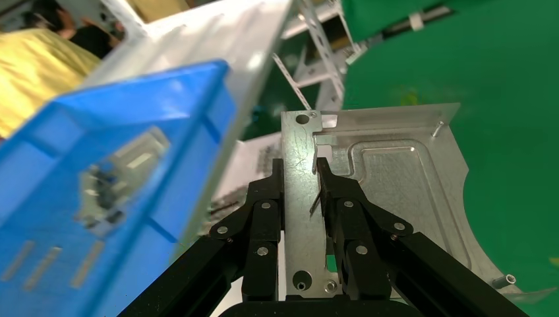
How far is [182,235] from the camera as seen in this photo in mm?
271

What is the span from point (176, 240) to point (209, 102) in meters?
0.147

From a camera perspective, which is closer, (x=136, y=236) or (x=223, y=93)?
(x=136, y=236)

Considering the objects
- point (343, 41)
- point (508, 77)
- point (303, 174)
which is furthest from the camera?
point (343, 41)

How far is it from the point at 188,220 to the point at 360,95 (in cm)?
57.0

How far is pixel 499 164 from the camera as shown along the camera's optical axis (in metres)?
0.445

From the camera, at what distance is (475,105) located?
53.5 cm

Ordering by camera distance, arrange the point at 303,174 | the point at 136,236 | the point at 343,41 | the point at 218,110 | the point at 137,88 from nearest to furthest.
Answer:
the point at 303,174 → the point at 136,236 → the point at 218,110 → the point at 137,88 → the point at 343,41

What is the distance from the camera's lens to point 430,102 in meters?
0.592

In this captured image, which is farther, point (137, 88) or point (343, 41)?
point (343, 41)

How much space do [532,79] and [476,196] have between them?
0.872ft

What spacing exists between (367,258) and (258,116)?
104.39 inches

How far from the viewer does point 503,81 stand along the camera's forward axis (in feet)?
1.766

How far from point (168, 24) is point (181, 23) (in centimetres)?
5.6

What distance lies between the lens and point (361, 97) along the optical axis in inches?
28.00

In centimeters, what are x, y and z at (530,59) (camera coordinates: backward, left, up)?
(-54.0, -47.6, 19.5)

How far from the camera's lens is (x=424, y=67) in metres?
0.669

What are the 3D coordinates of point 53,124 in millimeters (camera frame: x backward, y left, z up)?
(-473, 379, 63)

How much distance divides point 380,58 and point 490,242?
1.827 feet

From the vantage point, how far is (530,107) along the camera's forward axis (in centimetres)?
48.0

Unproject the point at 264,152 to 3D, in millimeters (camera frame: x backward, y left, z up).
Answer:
(-950, 54, 30)

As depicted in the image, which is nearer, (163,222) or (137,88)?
(163,222)

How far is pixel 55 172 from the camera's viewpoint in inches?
18.25
